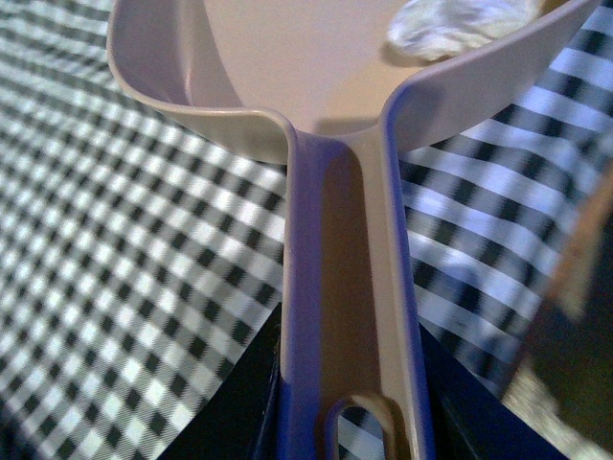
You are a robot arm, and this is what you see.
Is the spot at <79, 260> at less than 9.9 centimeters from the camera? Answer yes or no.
No
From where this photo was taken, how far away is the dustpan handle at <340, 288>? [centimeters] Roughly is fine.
I'd estimate 10 centimeters.
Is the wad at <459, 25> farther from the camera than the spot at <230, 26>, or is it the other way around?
The spot at <230, 26>.
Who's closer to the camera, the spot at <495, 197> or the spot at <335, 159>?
The spot at <335, 159> sits closer.
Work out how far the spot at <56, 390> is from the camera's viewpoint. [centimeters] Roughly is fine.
I'd say 22 centimeters.
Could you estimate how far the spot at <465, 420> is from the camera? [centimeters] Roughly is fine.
Maybe 6 centimeters.
